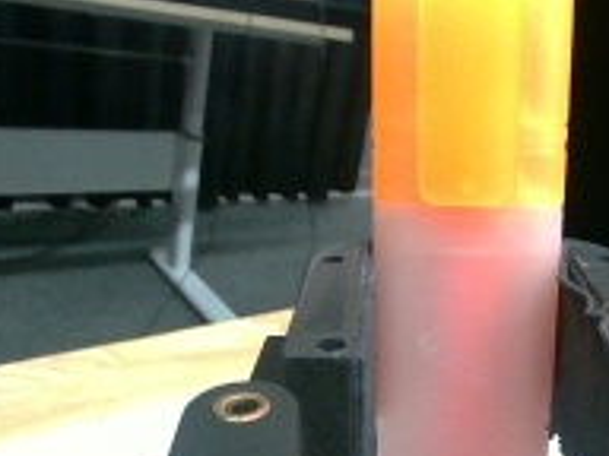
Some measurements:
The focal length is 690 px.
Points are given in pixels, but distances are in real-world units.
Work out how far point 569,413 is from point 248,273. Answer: 198.1cm
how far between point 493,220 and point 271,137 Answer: 238.9cm
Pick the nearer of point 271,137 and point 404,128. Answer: point 404,128
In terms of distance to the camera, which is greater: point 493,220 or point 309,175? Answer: point 309,175
